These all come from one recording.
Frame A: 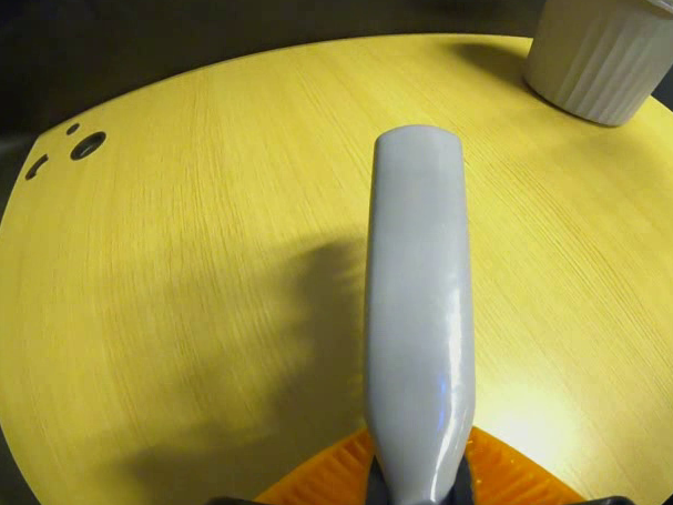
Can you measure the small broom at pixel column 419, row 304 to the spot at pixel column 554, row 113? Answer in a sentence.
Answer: The estimated distance from the spot at pixel column 554, row 113 to the small broom at pixel column 419, row 304 is 435 mm.
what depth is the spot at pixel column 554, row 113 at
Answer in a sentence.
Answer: From the viewpoint of this photo, the spot at pixel column 554, row 113 is 370 mm away.
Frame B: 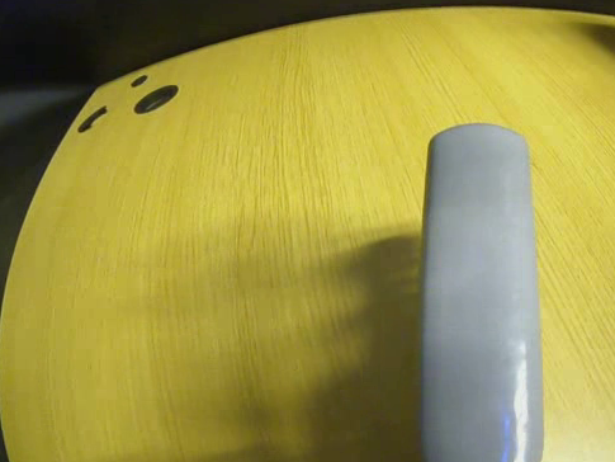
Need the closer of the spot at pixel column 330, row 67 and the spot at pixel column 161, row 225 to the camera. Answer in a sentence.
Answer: Checking the spot at pixel column 330, row 67 against the spot at pixel column 161, row 225, the one with less depth is the spot at pixel column 161, row 225.
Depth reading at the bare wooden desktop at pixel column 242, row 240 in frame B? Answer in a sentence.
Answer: The distance from the camera to the bare wooden desktop at pixel column 242, row 240 in frame B is 267 mm.
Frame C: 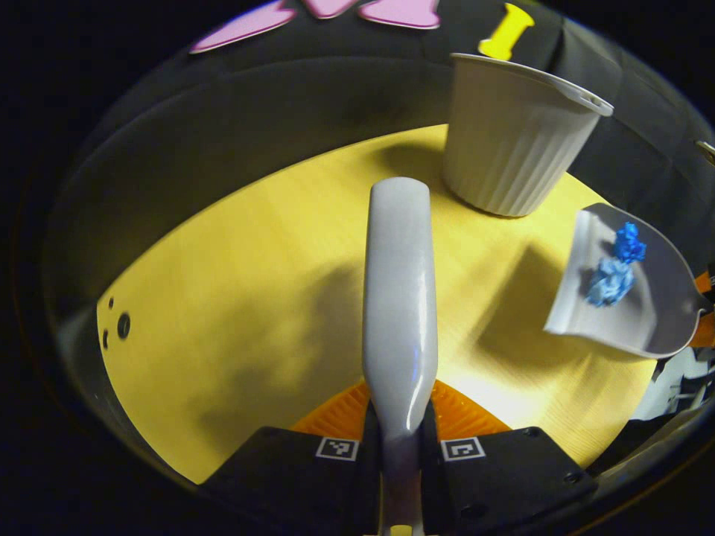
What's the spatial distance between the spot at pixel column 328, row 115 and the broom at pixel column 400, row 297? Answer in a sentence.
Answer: The distance from the spot at pixel column 328, row 115 to the broom at pixel column 400, row 297 is 410 mm.
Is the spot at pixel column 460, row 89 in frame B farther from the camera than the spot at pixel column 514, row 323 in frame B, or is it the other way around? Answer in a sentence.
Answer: Comparing the spot at pixel column 514, row 323 in frame B and the spot at pixel column 460, row 89 in frame B, the more distant object is the spot at pixel column 460, row 89 in frame B.
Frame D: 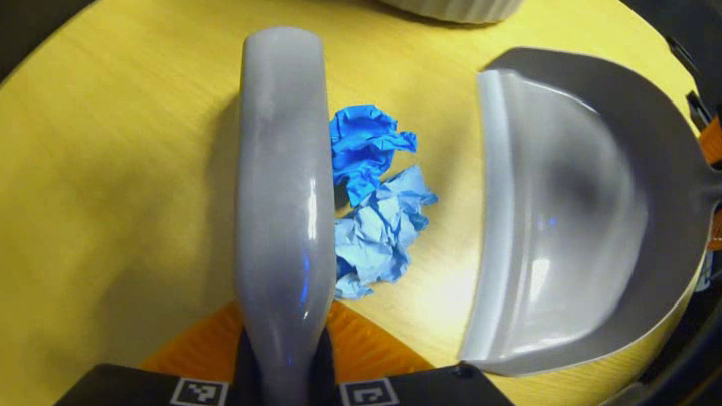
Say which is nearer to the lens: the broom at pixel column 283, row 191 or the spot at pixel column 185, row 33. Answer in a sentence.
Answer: Out of the broom at pixel column 283, row 191 and the spot at pixel column 185, row 33, closest to the camera is the broom at pixel column 283, row 191.
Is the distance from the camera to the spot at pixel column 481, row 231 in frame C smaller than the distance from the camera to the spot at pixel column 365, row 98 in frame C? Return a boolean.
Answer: true
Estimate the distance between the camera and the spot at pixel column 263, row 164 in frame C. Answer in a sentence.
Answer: The camera sees the spot at pixel column 263, row 164 in frame C at a depth of 378 mm.
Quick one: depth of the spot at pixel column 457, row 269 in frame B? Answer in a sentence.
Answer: The z-distance from the camera to the spot at pixel column 457, row 269 in frame B is 107 mm.
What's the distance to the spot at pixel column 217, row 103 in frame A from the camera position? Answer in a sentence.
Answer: The spot at pixel column 217, row 103 in frame A lies at roughly 373 mm from the camera.
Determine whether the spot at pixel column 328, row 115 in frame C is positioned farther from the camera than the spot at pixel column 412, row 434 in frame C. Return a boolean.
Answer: true
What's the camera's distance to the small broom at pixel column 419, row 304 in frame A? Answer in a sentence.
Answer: Along the camera's viewing axis, the small broom at pixel column 419, row 304 in frame A is 102 mm out.
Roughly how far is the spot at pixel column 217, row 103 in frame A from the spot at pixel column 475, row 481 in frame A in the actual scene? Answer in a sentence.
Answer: The spot at pixel column 475, row 481 in frame A lies at a distance from the spot at pixel column 217, row 103 in frame A of about 442 mm.
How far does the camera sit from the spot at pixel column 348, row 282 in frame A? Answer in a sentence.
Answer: The estimated depth of the spot at pixel column 348, row 282 in frame A from the camera is 237 mm.
